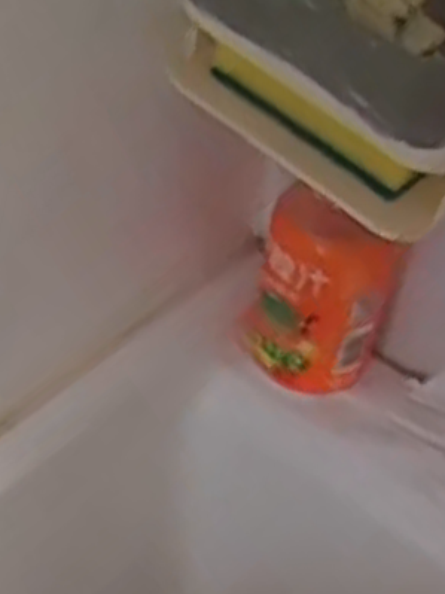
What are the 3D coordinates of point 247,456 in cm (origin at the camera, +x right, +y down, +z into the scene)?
(1.4, 8.7, 60.6)

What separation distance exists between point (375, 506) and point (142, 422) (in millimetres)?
182

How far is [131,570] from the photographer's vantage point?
69.1 cm

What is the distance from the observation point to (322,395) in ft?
1.94

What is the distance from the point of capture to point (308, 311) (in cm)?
55.9

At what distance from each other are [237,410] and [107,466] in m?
0.13

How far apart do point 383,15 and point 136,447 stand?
1.056 feet

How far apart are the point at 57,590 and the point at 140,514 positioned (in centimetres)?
7.4

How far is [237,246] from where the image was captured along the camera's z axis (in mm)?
647

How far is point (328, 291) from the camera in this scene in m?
0.55

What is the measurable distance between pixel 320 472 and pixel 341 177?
177 mm

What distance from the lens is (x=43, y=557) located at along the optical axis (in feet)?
2.28

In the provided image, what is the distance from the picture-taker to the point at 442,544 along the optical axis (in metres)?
0.55

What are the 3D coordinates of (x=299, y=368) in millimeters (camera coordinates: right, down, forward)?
(41, 38, 593)

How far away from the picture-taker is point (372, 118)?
41.3 cm

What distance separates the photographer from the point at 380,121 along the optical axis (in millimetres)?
412

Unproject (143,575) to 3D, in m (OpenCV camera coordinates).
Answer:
(-0.049, 0.175, 0.691)

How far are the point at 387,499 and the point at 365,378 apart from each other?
8.5 cm
